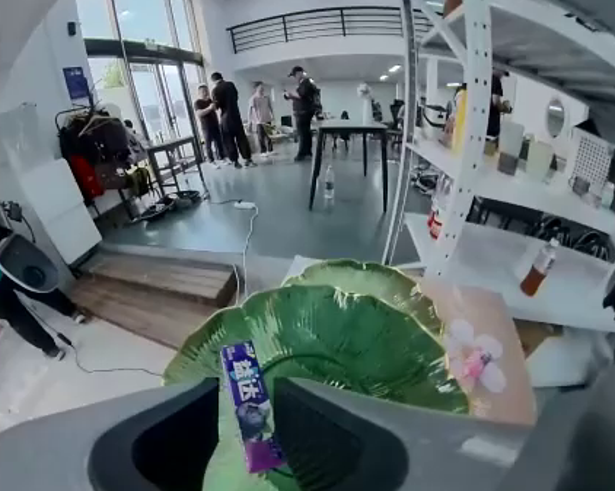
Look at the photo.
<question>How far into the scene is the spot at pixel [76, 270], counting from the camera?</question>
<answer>1.51 meters.</answer>
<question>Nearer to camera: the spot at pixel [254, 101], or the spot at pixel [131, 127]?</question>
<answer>The spot at pixel [131, 127].</answer>
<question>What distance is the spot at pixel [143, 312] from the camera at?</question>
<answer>1.23 meters.</answer>
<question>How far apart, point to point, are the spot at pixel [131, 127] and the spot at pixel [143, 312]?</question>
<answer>2.87 meters.</answer>
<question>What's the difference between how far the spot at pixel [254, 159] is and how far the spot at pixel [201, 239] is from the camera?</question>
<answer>2.49 meters.</answer>
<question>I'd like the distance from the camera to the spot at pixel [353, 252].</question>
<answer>1.59 meters.</answer>
